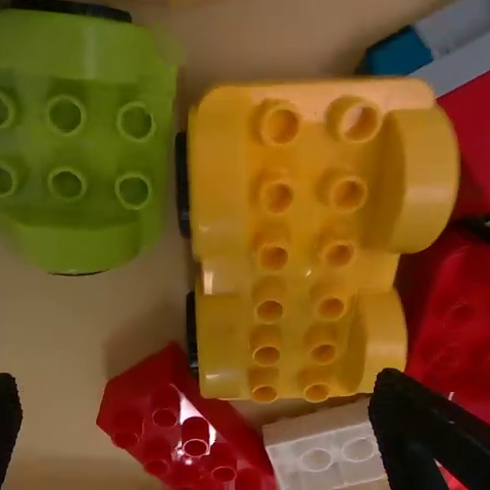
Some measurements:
**If a pointer landed on the white brick located at <328, 449> when it was meant for the red brick located at <186, 423>, which direction would correct it, left or right?**
left

**If the photo were cut vertically halfway between the red brick located at <186, 423> and the white brick located at <328, 449>, would the white brick located at <328, 449> be on the right or left piece?**
right

